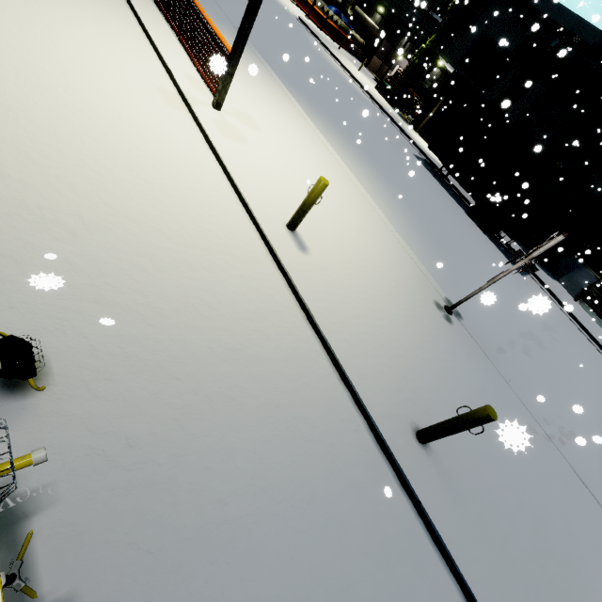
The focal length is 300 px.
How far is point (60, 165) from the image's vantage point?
399 cm

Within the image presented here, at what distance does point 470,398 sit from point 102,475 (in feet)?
20.2

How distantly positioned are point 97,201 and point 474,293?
309 inches

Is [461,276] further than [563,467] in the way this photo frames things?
Yes

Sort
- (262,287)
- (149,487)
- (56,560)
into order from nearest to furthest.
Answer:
(56,560), (149,487), (262,287)

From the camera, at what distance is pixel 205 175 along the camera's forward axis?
568cm

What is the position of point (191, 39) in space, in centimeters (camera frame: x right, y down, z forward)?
(-295, -702, 809)

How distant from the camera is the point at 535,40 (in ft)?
67.3

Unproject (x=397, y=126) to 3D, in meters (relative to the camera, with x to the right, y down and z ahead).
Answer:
(7.76, -14.05, 24.23)

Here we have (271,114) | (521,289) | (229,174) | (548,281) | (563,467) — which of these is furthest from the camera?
(548,281)

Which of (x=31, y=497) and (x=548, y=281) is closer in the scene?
(x=31, y=497)

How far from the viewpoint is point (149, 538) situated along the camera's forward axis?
2.39m

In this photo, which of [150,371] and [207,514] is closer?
[207,514]

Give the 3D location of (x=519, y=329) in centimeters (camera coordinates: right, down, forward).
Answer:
(827, 108, 1138)

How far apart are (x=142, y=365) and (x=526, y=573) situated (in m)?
5.79

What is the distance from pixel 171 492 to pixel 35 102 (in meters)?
5.62

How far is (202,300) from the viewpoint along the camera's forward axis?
13.1ft

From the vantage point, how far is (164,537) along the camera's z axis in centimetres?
245

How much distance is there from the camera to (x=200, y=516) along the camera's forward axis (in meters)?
2.65

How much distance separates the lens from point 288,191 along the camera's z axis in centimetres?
685

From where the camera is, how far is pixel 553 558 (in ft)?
15.3

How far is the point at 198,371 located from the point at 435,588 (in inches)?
145

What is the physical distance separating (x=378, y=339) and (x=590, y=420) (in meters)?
9.81
